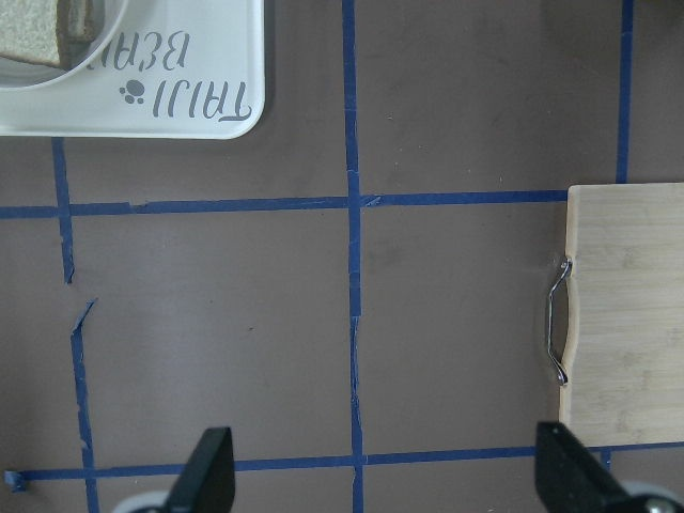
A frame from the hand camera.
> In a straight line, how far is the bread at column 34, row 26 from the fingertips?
393 millimetres
